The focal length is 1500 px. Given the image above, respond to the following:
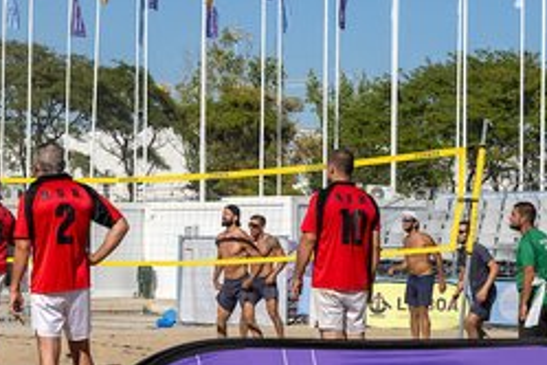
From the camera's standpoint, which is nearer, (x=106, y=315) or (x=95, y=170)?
(x=106, y=315)

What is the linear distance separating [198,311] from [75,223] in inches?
590

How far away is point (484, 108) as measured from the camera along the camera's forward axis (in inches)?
1997

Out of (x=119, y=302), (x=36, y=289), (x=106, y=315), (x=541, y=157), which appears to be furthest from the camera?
(x=541, y=157)

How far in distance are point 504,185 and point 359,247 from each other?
45.2 metres

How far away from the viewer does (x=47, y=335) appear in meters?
7.71

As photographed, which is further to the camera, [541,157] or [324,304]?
[541,157]

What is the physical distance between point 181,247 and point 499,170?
30.8 meters

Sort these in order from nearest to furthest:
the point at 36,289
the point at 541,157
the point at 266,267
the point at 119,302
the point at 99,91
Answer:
1. the point at 36,289
2. the point at 266,267
3. the point at 119,302
4. the point at 541,157
5. the point at 99,91

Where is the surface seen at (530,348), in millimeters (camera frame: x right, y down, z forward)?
(724, 468, 4255)

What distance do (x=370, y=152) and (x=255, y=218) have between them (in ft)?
133

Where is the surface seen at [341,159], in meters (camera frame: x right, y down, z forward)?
(0.38, -0.13, 8.39)

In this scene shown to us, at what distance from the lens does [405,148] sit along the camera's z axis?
52.4 metres

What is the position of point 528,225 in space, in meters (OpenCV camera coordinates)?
(1.87, 0.32, 11.16)

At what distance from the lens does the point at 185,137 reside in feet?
203

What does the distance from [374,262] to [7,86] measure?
50477mm

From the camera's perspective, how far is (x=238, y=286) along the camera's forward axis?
14.3 meters

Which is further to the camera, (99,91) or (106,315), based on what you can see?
(99,91)

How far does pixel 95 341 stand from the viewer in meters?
16.5

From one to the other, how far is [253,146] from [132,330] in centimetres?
3892

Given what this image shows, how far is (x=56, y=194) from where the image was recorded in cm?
771

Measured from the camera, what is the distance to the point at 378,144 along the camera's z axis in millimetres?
54108

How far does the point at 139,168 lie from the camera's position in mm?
56411
